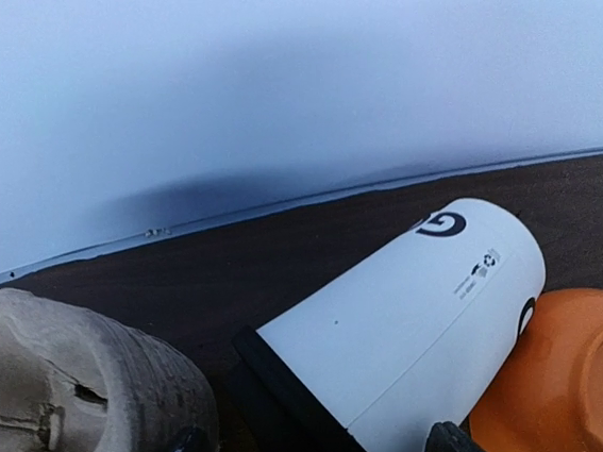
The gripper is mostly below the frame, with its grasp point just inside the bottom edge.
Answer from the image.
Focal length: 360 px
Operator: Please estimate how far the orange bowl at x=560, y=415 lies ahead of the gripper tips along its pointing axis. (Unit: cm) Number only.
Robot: 0.8
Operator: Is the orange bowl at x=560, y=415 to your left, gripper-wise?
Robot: no
